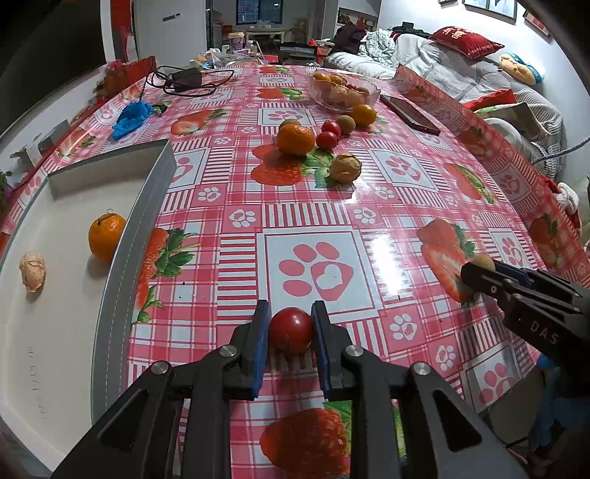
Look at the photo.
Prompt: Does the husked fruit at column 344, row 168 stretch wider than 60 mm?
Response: No.

